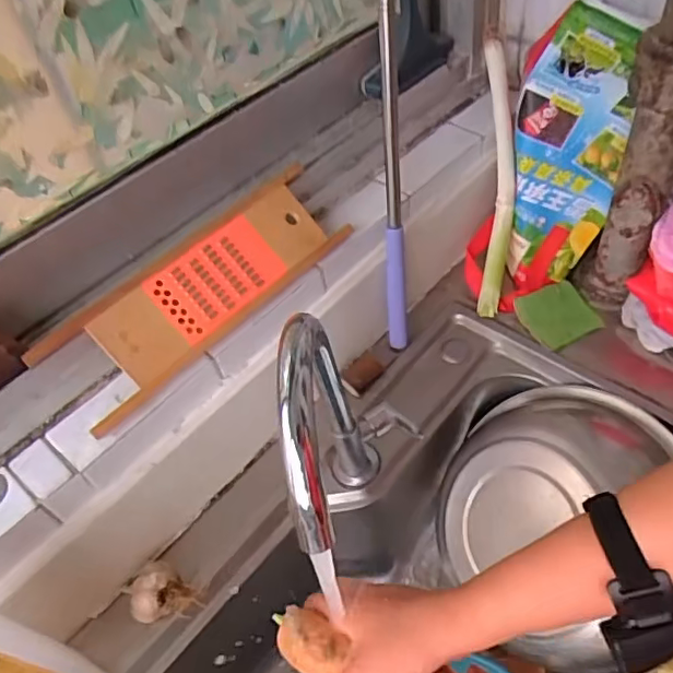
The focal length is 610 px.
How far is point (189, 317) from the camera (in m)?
0.578
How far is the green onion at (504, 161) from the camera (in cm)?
78.3
